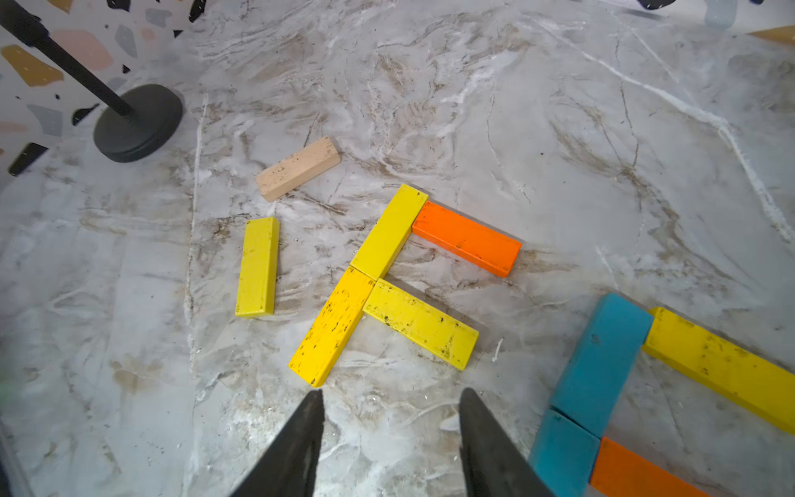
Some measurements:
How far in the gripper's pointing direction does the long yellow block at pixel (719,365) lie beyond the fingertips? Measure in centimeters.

Approximately 6.9 centimeters.

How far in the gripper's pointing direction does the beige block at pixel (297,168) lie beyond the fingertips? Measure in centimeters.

Approximately 23.5 centimeters.

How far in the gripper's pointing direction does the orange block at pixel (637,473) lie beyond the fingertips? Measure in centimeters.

Approximately 3.2 centimeters.

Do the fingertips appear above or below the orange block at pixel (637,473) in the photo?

The fingertips appear above the orange block at pixel (637,473) in the photo.

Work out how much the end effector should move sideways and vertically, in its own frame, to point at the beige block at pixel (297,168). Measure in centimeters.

The sideways and vertical offset from the gripper's axis to the beige block at pixel (297,168) is 10.2 centimeters left and 2.5 centimeters up.

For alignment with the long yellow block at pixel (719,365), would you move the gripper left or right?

Right, I think.

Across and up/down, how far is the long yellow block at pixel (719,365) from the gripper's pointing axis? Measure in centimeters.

The gripper should go 21.2 centimeters right and 5.8 centimeters down.

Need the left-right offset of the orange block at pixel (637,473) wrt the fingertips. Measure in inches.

Just about 5.8 inches right.

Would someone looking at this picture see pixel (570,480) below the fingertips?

Yes.

